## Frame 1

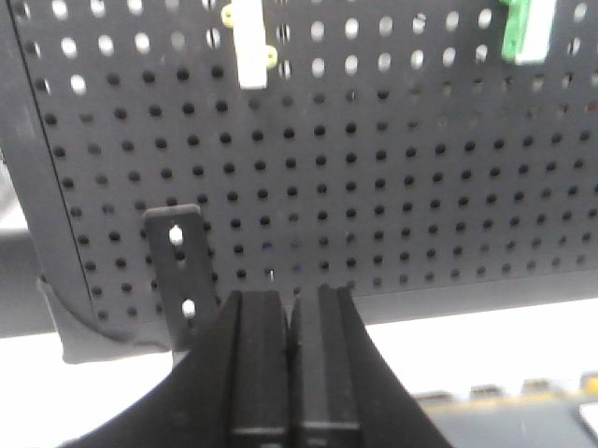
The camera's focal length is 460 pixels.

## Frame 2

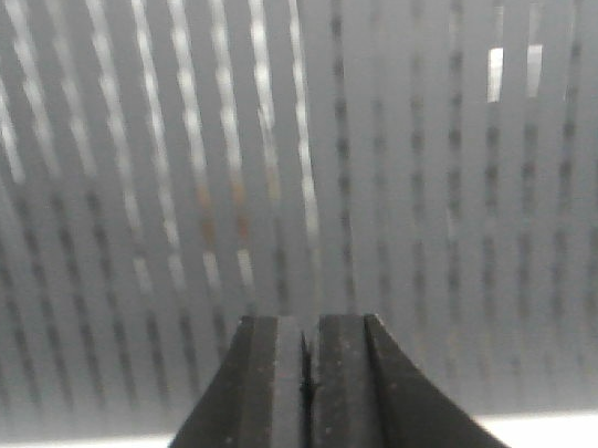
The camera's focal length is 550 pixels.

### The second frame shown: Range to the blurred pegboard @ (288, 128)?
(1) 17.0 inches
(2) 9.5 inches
(2)

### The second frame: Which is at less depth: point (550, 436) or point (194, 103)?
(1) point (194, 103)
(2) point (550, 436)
(1)

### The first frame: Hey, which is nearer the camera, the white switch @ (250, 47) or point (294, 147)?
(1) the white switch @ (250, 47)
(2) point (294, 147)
(1)

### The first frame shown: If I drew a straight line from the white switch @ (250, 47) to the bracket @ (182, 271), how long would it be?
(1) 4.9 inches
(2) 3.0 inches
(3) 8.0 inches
(1)

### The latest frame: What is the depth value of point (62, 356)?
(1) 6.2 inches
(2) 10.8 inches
(2)

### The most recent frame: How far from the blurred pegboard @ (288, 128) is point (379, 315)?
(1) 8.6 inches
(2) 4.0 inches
(2)

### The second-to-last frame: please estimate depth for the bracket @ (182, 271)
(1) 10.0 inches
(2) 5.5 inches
(1)

